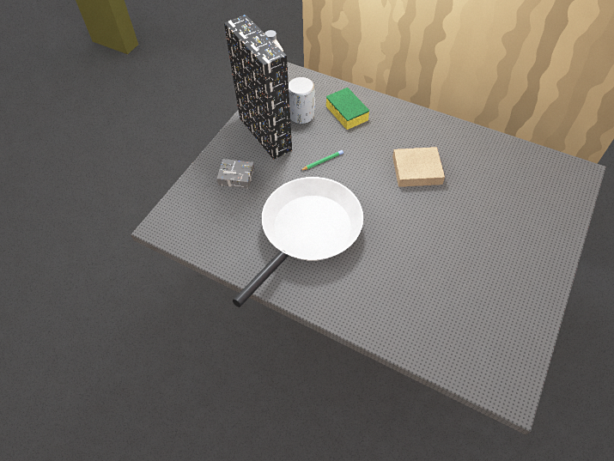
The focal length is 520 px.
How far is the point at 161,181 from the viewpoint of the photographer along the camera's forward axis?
224.1cm

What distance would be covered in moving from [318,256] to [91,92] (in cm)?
188.9

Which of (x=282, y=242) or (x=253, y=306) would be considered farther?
(x=253, y=306)

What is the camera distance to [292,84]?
1.406 m

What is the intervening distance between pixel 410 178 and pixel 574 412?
0.983m

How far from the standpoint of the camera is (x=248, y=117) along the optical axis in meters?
1.413

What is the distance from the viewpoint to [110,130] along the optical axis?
2.418 m

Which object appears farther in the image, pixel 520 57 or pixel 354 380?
pixel 354 380

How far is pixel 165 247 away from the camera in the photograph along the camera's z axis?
125.1cm

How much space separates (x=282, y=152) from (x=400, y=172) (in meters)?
0.316

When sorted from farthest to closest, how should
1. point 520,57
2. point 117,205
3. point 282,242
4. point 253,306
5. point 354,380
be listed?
1. point 117,205
2. point 253,306
3. point 354,380
4. point 520,57
5. point 282,242

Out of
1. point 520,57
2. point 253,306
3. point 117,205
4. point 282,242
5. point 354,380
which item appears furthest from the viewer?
point 117,205

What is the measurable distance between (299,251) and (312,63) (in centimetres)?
86.0

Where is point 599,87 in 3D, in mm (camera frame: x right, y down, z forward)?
(772, -378, 1395)

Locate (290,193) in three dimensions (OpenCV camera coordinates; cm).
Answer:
(-4.1, -9.2, 131.1)

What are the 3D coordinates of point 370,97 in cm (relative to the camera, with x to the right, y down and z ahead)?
(18.6, -38.9, 153.2)

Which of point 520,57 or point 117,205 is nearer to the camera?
point 520,57

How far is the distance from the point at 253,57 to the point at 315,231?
0.427 metres

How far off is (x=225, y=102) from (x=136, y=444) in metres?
1.559

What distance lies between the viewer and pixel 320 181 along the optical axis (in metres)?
1.308

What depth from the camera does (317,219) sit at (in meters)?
1.286

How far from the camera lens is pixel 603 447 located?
1.624 metres

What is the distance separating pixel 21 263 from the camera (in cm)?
202.2
